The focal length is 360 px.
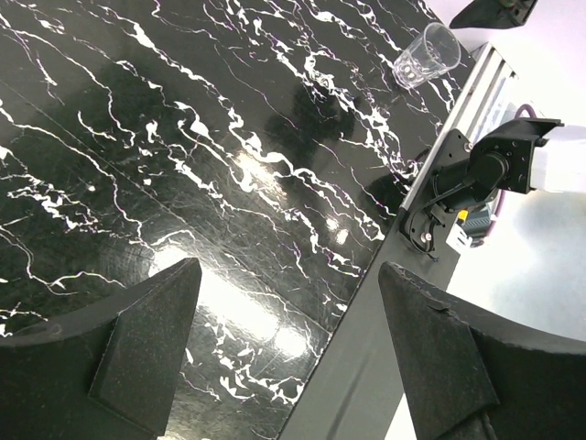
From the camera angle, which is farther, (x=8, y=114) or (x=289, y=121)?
(x=289, y=121)

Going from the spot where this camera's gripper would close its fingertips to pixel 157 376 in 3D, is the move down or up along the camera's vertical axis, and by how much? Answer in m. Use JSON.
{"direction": "down", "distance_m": 0.025}

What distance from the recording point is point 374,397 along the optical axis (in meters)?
0.410

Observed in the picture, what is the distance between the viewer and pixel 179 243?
1.153 ft

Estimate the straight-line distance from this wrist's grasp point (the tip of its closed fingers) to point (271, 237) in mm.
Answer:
244

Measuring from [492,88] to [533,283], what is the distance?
1.085 feet

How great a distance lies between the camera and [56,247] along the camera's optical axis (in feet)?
1.009

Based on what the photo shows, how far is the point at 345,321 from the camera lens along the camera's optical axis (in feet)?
1.353

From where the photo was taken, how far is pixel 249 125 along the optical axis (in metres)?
0.403

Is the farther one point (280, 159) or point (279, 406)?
point (280, 159)

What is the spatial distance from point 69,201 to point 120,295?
10.63 inches

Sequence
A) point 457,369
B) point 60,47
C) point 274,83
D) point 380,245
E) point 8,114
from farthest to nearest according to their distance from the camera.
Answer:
point 380,245
point 274,83
point 60,47
point 8,114
point 457,369

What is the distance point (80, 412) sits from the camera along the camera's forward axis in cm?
6.8

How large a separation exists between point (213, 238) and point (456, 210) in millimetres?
329

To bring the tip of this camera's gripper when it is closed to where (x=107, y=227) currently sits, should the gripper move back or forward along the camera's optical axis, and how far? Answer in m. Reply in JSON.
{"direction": "forward", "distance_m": 0.178}

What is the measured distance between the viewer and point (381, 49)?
50.8 centimetres

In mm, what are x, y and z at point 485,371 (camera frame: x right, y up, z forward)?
(38, -29, 70)

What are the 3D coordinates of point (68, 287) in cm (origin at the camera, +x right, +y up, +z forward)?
(-19.6, -5.5, 30.6)

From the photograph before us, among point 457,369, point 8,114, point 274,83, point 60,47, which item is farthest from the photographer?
point 274,83

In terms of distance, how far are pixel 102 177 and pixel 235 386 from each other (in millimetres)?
239

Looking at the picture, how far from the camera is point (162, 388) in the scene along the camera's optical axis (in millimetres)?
106

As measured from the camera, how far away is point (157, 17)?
0.378m

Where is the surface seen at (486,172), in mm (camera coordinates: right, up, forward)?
(215, 57, 397)

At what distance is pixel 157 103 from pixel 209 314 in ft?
0.725

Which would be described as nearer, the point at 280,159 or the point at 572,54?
the point at 280,159

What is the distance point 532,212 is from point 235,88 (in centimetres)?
52.1

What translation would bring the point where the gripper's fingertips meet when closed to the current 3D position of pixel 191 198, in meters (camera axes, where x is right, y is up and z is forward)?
(-0.102, 0.045, 0.214)
